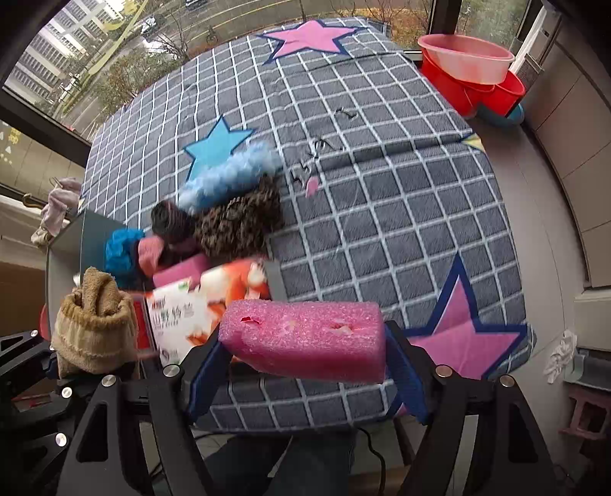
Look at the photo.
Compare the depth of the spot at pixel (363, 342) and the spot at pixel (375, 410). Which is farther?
the spot at pixel (375, 410)

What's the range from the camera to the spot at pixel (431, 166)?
253 mm

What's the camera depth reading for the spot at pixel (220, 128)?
327 mm

